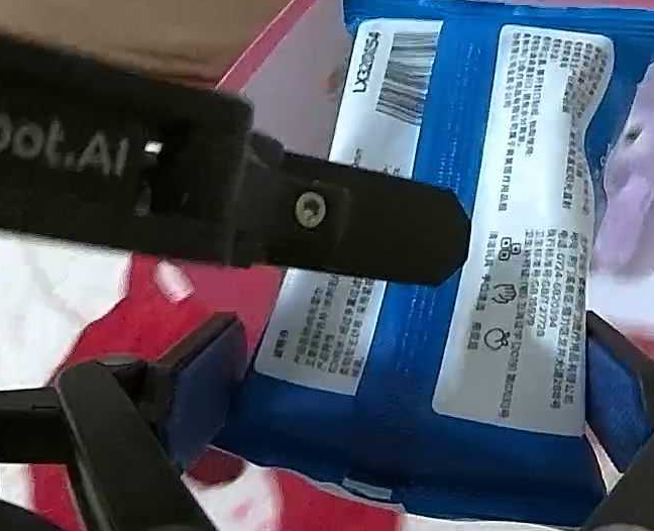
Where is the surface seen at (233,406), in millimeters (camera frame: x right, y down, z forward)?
(-15, 23, 122)

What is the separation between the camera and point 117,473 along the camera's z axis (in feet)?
0.237

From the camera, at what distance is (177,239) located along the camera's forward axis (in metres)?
0.085

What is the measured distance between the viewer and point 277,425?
12.2cm

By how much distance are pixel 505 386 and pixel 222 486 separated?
25.4 cm

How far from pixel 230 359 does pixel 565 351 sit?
53 millimetres

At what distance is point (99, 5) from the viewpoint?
563 mm

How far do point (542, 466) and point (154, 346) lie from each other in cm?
32.1

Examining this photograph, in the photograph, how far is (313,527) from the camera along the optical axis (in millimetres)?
322

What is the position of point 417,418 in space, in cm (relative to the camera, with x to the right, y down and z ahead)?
(1.4, 2.4, 11.8)

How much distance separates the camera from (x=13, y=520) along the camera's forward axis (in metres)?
0.064

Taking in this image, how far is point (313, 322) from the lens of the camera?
0.126 metres

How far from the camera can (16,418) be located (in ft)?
0.285

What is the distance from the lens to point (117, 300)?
0.437m

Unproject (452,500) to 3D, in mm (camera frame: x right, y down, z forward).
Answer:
(19, 37, 113)
